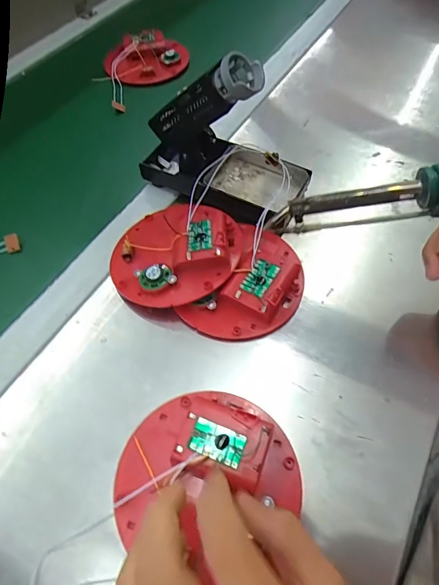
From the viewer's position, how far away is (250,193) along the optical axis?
0.41 meters

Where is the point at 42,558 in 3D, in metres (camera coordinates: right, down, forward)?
(-0.111, 0.168, 0.244)

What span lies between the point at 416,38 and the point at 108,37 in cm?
92.9

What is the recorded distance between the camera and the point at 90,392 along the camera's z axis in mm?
300

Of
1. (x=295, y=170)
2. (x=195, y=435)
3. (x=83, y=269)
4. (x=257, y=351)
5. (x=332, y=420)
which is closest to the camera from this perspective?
(x=195, y=435)

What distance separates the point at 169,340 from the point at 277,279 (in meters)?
0.10

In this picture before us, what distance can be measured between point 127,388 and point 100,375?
2.5 centimetres

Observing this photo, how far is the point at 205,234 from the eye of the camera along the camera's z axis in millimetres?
340

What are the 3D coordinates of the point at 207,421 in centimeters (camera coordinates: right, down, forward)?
(-0.8, 8.8, 26.4)

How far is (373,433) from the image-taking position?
28.2 cm

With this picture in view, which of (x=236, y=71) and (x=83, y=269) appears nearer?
(x=236, y=71)

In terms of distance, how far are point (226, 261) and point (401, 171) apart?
246mm

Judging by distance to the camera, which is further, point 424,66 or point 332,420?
point 424,66

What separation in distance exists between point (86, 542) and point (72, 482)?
39 mm

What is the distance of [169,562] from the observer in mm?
162

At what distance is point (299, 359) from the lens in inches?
12.34

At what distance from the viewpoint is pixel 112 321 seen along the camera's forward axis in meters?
0.34

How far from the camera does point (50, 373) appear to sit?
12.25 inches

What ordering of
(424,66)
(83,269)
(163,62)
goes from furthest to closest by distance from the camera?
1. (424,66)
2. (163,62)
3. (83,269)

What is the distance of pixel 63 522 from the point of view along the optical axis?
0.840ft

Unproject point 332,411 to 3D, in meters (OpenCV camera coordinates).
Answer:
(0.084, 0.089, 0.291)

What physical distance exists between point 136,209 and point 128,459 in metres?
0.25

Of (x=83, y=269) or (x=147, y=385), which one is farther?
(x=83, y=269)
